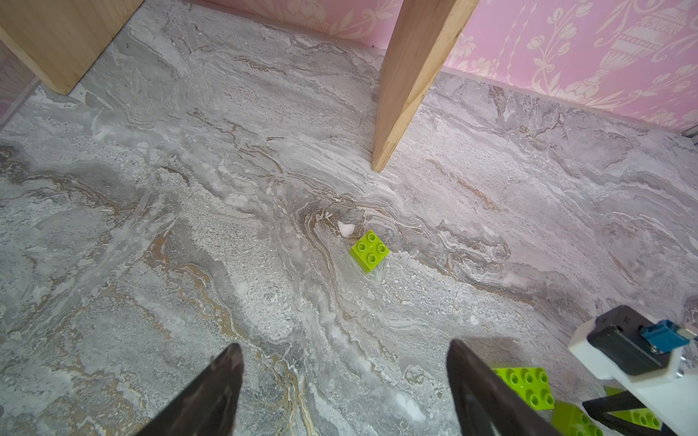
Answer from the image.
Query: The spot at pixel <70, 368> from the lone small brick at pixel <369, 250>, distance? Use cm. Round it.
Result: 27 centimetres or so.
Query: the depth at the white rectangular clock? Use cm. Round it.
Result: The camera can't see the white rectangular clock from here.
Query: So how far away from us is the spot at pixel <107, 148> in this picture? Use cm. Round it.
Result: About 27 centimetres from the camera.
